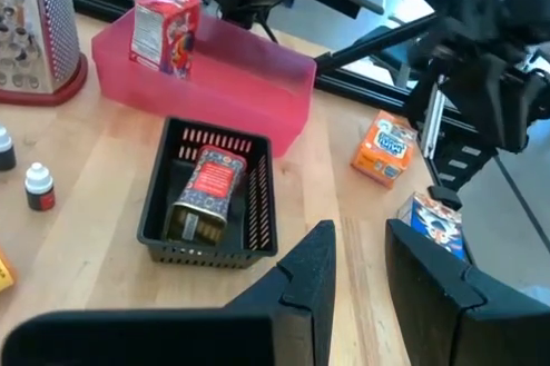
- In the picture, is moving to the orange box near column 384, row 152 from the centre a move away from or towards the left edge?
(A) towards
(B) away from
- B
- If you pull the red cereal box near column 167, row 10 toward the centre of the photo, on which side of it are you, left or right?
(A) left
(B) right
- B
